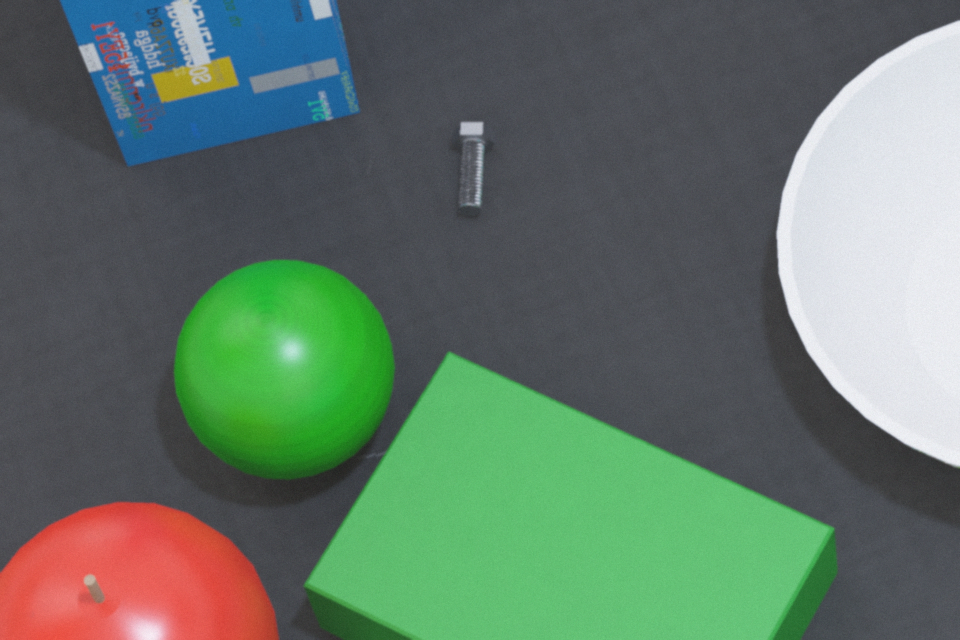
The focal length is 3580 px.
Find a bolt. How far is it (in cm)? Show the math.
Position in the image: (472, 163)
Endpoints: (459, 211), (476, 122)
Size in the image = √((476 − 459)² + (211 − 122)²) = 91 px
Real size ≈ 2.4 cm
Distance from the camera = focal length × real size / size in the image = 3580 × 2.4 / 91 = 94.4 cm
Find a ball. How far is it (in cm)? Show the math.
Position in the image: (284, 369)
Endpoints: (245, 267), (323, 470)
Size in the image = √((323 − 245)² + (470 − 267)²) = 217 px
Real size ≈ 5.1 cm
Distance from the camera = focal length × real size / size in the image = 3580 × 5.1 / 217 = 84.1 cm
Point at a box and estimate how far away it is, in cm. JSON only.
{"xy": [558, 533], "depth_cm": 81.1}
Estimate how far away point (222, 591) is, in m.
0.786
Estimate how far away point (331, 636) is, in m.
0.835
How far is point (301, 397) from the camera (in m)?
0.815
